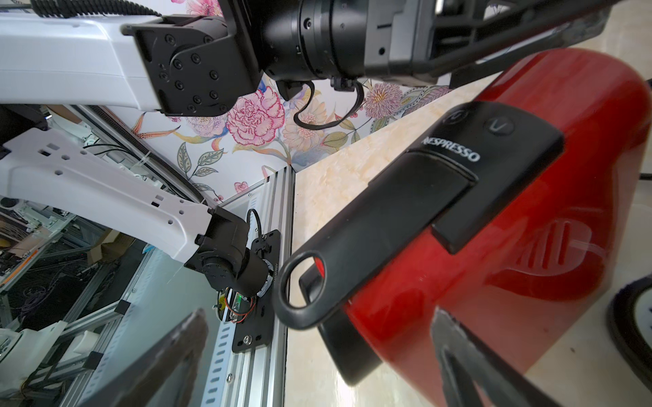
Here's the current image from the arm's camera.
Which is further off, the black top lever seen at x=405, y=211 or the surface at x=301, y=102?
the surface at x=301, y=102
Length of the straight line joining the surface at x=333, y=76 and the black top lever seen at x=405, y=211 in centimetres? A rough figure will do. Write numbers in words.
ten centimetres
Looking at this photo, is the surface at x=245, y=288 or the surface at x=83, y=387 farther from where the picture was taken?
the surface at x=83, y=387
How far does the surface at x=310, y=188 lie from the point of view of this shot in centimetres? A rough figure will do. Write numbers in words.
fifty-three centimetres
